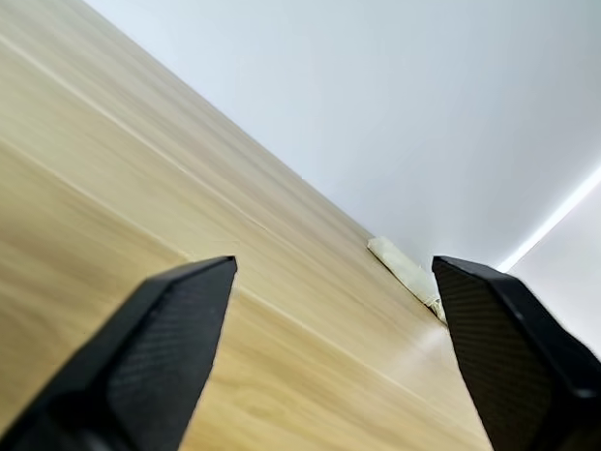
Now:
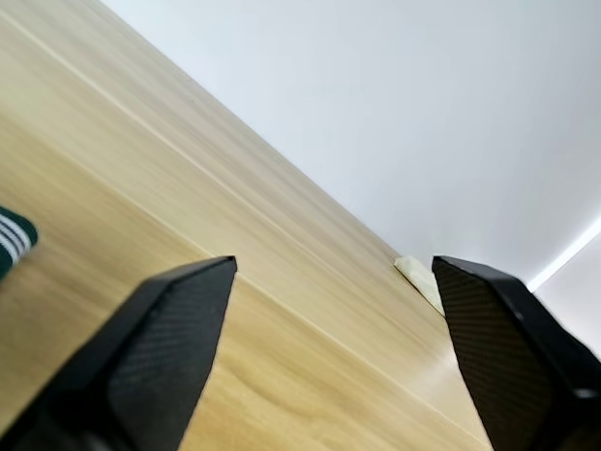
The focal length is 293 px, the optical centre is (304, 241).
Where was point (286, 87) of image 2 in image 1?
[251, 62]
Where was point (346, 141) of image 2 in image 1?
[316, 121]
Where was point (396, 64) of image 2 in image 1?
[364, 39]
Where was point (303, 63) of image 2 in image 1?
[267, 36]
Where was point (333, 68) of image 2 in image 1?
[299, 42]
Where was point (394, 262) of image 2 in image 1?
[367, 244]
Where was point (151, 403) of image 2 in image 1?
on the gripper
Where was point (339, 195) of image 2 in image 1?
[310, 177]
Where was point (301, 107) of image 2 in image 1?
[267, 84]
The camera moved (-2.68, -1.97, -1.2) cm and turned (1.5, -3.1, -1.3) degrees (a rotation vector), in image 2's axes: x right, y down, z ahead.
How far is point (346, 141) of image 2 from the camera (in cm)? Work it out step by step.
In image 1: (316, 121)
Lens distortion: small
With the camera's turn undone = (316, 121) rotated by (-1.5, 3.1, 1.3) degrees = (334, 130)
Disparity in x = 334 − 346 = -12 px
Pixels from centre = 334 − 304 = 30 px
Depth = (focal length × move right − pixels from centre × move ahead) ÷ disparity = (293 × (-2.68) − 30 × (-1.2)) ÷ (-12) = (-785.24 − (-36)) ÷ (-12) = -749.24 ÷ (-12) = 62.4 cm
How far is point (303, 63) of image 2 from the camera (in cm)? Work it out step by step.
In image 1: (267, 36)
Lens distortion: small
With the camera's turn undone = (267, 36) rotated by (-1.5, 3.1, 1.3) degrees = (288, 48)
Disparity in x = 288 − 303 = -15 px
Pixels from centre = 288 − 304 = -16 px
Depth = (focal length × move right − pixels from centre × move ahead) ÷ disparity = (293 × (-2.68) − (-16) × (-1.2)) ÷ (-15) = (-785.24 − 19.2) ÷ (-15) = -804.44 ÷ (-15) = 53.6 cm
